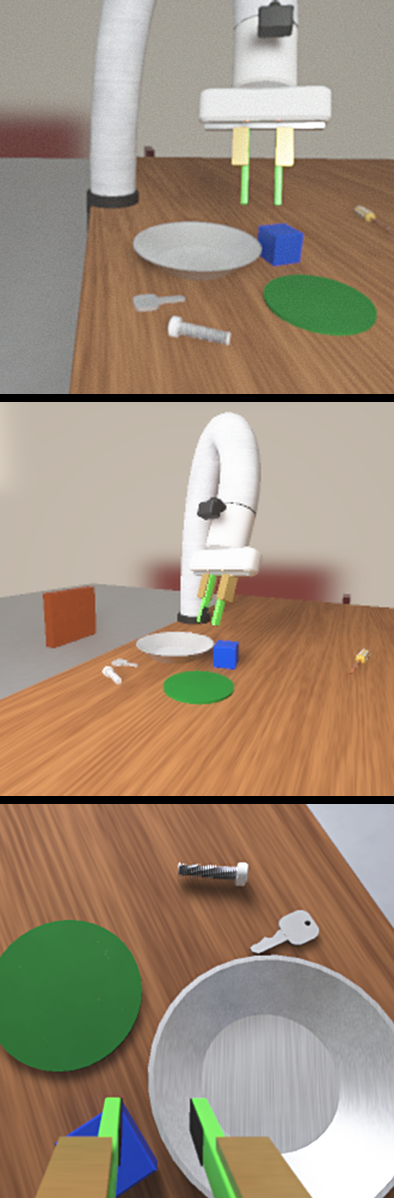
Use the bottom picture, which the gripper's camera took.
> Range to the key at (290,932)? Use centimeters. Return JSON.
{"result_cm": 27.2}
> Say the depth of the coaster at (63,995). Use centimeters. Return JSON.
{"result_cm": 24.6}
> How far is the key at (290,932) located from pixel (11,889)? Use centimeters. Return JSON.
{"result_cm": 20.1}
> Give me the range from the camera to the bolt at (217,872). Use centimeters. Return JSON.
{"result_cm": 27.1}
> Farther one, pixel (364,1191) or pixel (263,889)? Return JSON.
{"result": "pixel (263,889)"}
